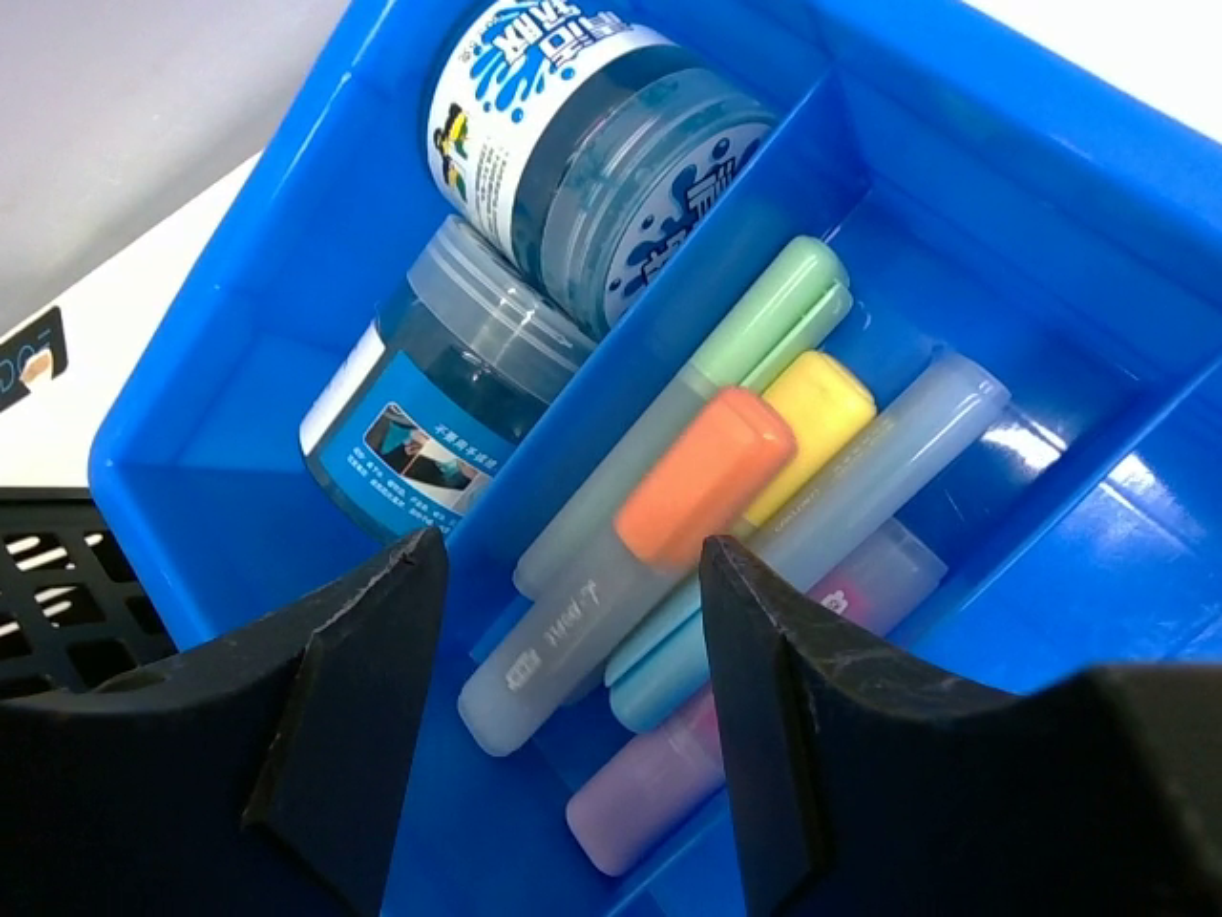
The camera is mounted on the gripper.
* **width of the orange-capped highlighter at x=736, y=447:** 2 centimeters
* **the orange-capped highlighter at x=736, y=447 depth from viewpoint:** 17 centimeters
